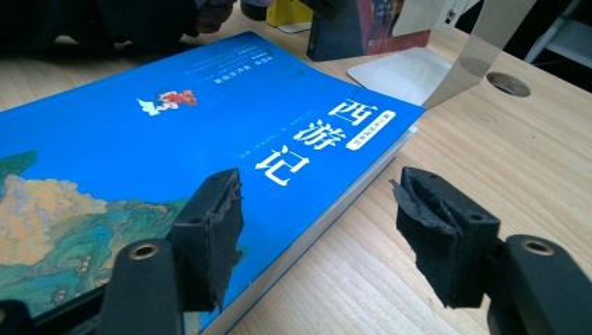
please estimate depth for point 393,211 approx. 19.9 cm
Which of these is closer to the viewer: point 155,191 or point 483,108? point 155,191
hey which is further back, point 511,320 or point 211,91 point 211,91
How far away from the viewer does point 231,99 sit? approx. 19.9 cm
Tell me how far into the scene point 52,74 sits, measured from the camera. approx. 23.8 cm
